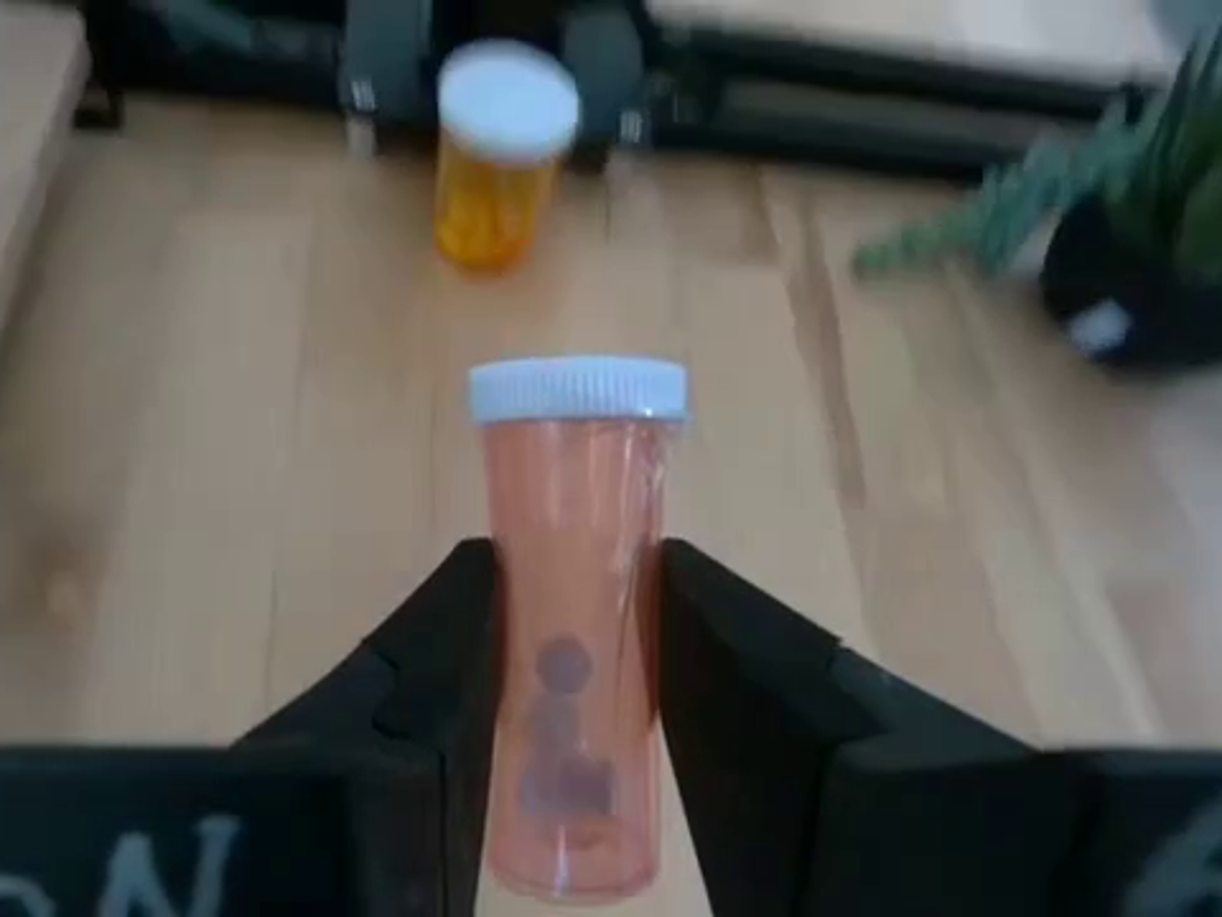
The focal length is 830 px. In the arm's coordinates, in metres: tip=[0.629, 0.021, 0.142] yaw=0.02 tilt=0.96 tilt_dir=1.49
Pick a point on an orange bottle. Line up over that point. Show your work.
Orange bottle: pixel (576, 416)
Where the gripper would land: (573, 592)
Error right in the picture ≈ -0.005 m
Error up in the picture ≈ 0.008 m
Picture right, in the arm's axes = (cos(yaw), sin(yaw)) = (cos(0.02), sin(0.02)) = (1.000, 0.020)
Picture up, in the arm's axes = (-sin(yaw), cos(yaw)) = (-0.020, 1.000)
Move = error right · picture right + error up · picture up = -0.005 · (1.000, 0.020) + 0.008 · (-0.020, 1.000) = (-0.005, 0.008) m
New position = tip + move = (0.629, 0.021) + (-0.005, 0.008) = (0.624, 0.029) m
Distance to move = √((-0.005)² + 0.008²) = 0.009 m
Lined up before the move (within 0.02 m)? 0.009 < 0.02, so yes
